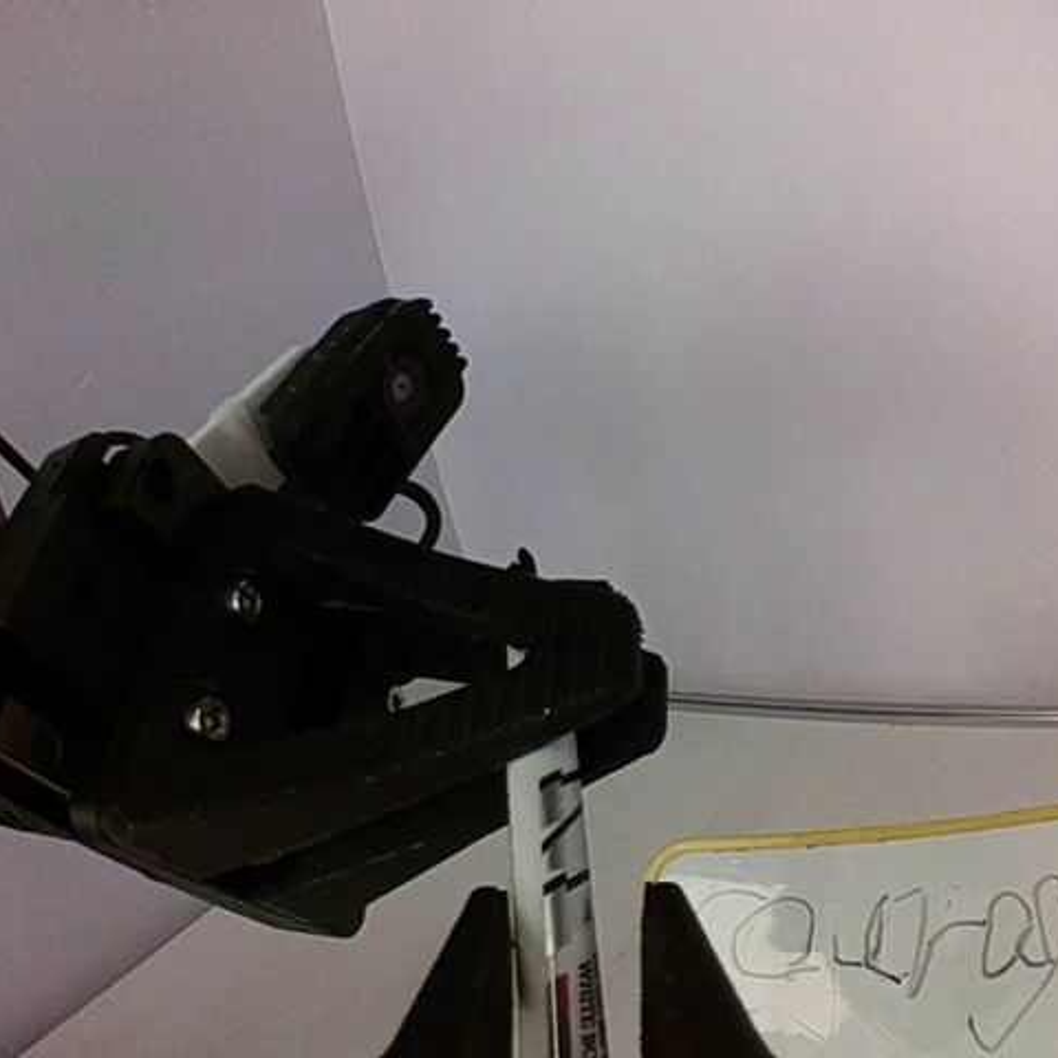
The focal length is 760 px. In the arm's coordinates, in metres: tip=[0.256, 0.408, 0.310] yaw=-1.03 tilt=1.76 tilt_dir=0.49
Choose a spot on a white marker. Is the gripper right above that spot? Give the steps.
White marker: pixel (558, 869)
Spot straight below the gripper: (594, 909)
Offset right in the picture ≈ -0.003 m
Offset up in the picture ≈ -0.001 m
Picture right, in the arm's axes = (cos(yaw), sin(yaw)) = (cos(-1.03), sin(-1.03)) = (0.515, -0.857)
Picture up, in the arm's axes = (-sin(yaw), cos(yaw)) = (0.857, 0.515)
Move = offset right * picture right + offset up * picture up = -0.003 * (0.515, -0.857) + (-0.001) * (0.857, 0.515) = (-0.002, 0.002) m
New position = tip + move = (0.256, 0.408) + (-0.002, 0.002) = (0.254, 0.410) m
Length of the move = sqrt((-0.002)^2 + 0.002^2) = 0.003 m
Lined up (within 0.02 m)? 0.003 < 0.02, so yes
